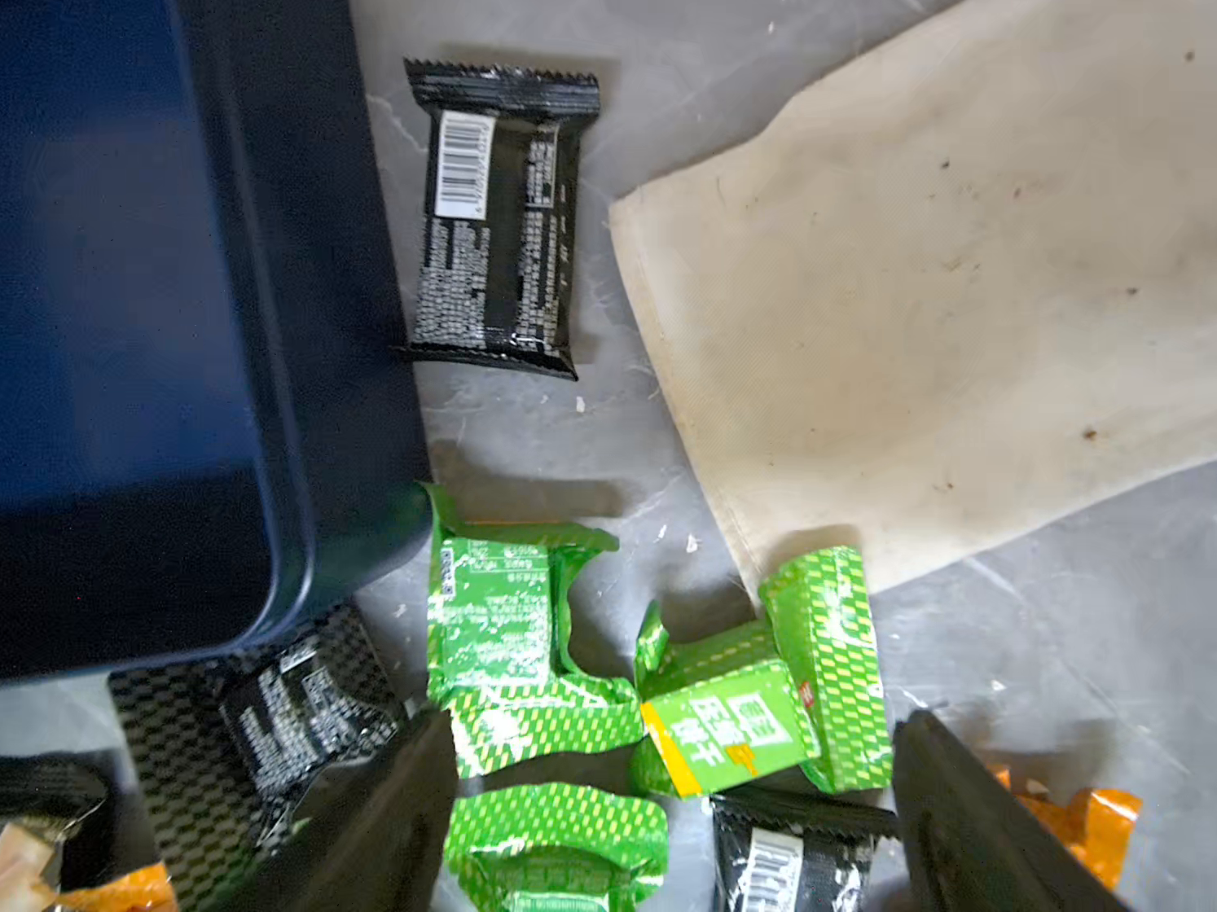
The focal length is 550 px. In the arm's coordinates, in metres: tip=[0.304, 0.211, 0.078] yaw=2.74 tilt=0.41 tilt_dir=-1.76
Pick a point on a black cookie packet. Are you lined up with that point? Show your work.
Black cookie packet: pixel (509, 116)
Spot straight below the gripper: (686, 586)
Error right in the image ≈ -0.053 m
Error up in the image ≈ 0.130 m
Image right, in the arm's axes = (cos(yaw), sin(yaw)) = (cos(2.74), sin(2.74)) = (-0.920, 0.391)
Image up, in the arm's axes = (-sin(yaw), cos(yaw)) = (-0.391, -0.920)
Move = error right × image right + error up × image up = -0.053 × (-0.920, 0.391) + 0.130 × (-0.391, -0.920) = (-0.002, -0.140) m
Goal = tip + move = (0.304, 0.211) + (-0.002, -0.140) = (0.302, 0.071) m
Distance to move = √((-0.002)² + (-0.140)²) = 0.140 m
Lined up (within 0.02 m)? 0.140 ≥ 0.02, so no
